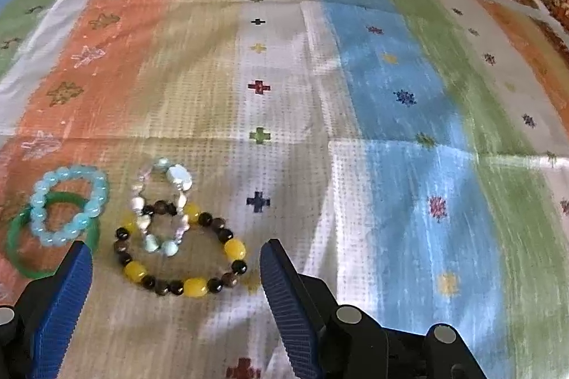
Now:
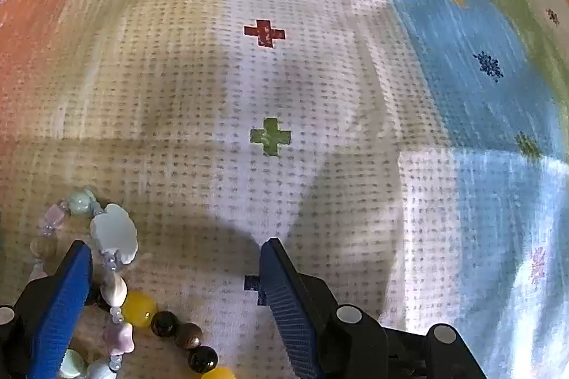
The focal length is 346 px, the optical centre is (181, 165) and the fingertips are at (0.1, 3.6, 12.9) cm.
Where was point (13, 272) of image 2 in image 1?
[114, 205]
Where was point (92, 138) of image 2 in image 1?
[166, 137]
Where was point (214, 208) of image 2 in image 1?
[230, 167]
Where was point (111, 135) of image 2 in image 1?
[176, 135]
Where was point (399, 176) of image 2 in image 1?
[328, 152]
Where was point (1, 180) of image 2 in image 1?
[108, 158]
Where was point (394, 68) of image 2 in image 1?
[334, 103]
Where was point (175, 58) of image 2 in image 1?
[211, 99]
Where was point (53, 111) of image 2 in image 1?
[142, 123]
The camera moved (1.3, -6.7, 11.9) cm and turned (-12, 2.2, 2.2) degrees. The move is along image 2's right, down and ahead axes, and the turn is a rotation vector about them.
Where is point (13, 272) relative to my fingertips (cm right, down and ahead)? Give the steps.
Match in image 1: (114, 205)
Lens distortion: too large to triangulate
Depth by eye ≈ 12.5 cm
Right of the camera ≈ -6.9 cm
Down from the camera ≈ 4.4 cm
From the fingertips = (right, down, depth) − fingertips = (-6.9, 4.4, 12.5) − (0.1, 3.6, 12.9) = (-7.0, 0.8, -0.4) cm
Between the fingers? no
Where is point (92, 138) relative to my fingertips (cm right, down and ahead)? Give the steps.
Match in image 1: (166, 137)
Lens distortion: small
Without the rotation = (166, 137) rotated by (12, -2.2, -2.2) degrees = (149, 62)
Disparity in y = 62 − 138 = -76 px
Pixels from centre = 62 − 165 = -103 px
Depth = (focal length × move down − pixels from centre × move ahead) ÷ disparity = (346 × (-6.7) − (-103) × 11.9) ÷ (-76) = (-2318.2 − (-1225.7)) ÷ (-76) = -1092.5 ÷ (-76) = 14.4 cm
Right of the camera = (x − centre x) × depth ÷ focal length = (92 − 181) × 14.4 ÷ 346 = -3.7 cm
Down from the camera = (y − centre y) × depth ÷ focal length = (138 − 165) × 14.4 ÷ 346 = -1.1 cm
From the fingertips = (right, down, depth) − fingertips = (-3.7, -1.1, 14.4) − (0.1, 3.6, 12.9) = (-3.8, -4.7, 1.5) cm
Between the fingers? no
